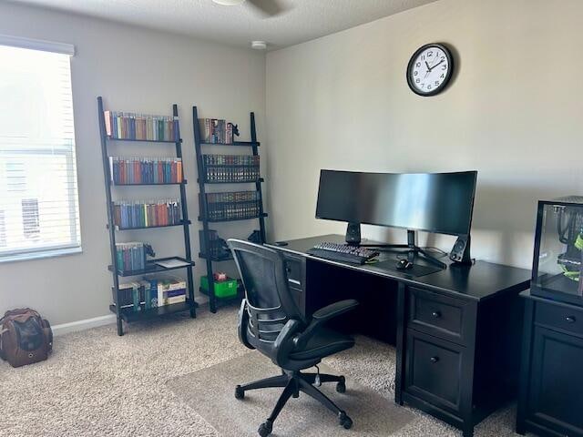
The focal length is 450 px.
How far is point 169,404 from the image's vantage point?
2416 mm

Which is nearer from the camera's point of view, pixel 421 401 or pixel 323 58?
pixel 421 401

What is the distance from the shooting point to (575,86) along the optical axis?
2365 millimetres

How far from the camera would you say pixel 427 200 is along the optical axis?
2746 mm

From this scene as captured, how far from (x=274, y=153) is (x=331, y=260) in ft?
6.03

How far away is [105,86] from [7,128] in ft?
2.45

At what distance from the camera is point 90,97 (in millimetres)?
3393

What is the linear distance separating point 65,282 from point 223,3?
2.33 meters

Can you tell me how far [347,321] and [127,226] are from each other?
72.0 inches

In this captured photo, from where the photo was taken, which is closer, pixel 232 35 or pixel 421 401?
pixel 421 401

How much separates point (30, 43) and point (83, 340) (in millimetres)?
2138

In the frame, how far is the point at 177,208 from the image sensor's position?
370cm

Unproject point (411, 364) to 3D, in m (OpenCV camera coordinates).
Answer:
(0.64, 0.78, 2.39)

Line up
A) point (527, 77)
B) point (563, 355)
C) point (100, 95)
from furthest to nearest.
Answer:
point (100, 95) > point (527, 77) > point (563, 355)

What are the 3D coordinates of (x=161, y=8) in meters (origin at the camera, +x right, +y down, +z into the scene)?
(-0.89, -1.44, 3.07)

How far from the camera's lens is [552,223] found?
213 centimetres

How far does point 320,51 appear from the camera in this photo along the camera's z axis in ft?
12.4

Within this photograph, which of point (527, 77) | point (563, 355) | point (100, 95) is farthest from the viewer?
point (100, 95)

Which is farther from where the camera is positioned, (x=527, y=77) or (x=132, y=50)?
(x=132, y=50)

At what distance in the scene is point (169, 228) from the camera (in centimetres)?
389

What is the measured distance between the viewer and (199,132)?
3904mm

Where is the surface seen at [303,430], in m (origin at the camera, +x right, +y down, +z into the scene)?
(0.06, 1.05, 2.22)

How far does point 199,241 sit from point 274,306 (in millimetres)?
2093
